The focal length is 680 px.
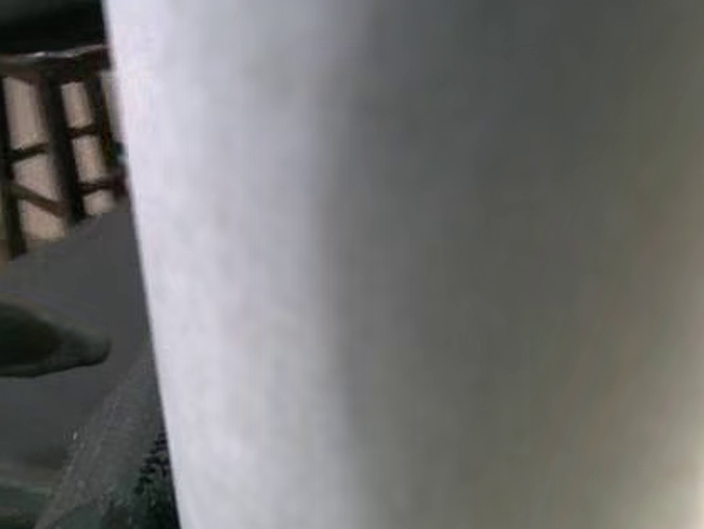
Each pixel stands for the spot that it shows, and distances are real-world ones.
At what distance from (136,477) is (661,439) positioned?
47mm

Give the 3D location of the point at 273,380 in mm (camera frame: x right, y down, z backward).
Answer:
(-6, 9, -55)

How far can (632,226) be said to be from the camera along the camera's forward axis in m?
0.047

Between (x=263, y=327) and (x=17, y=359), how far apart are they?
0.217 m

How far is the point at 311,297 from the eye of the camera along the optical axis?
0.051 metres

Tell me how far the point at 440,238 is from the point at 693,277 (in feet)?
0.059

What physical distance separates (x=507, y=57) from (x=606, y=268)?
1.6 cm

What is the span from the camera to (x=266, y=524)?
0.062 metres

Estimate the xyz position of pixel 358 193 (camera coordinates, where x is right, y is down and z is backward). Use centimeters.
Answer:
(0.0, -0.5, -4.7)

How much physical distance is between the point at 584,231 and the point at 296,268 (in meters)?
0.020

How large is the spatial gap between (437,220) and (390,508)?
0.026 m

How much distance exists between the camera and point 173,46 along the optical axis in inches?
1.88

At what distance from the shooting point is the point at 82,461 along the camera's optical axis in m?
0.069

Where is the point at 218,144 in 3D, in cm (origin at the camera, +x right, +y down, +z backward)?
(-1.0, -0.9, -4.9)

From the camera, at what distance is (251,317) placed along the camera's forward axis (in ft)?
0.176

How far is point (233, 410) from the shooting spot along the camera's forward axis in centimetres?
5.9

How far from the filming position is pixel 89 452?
0.069 meters

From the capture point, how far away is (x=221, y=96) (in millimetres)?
47
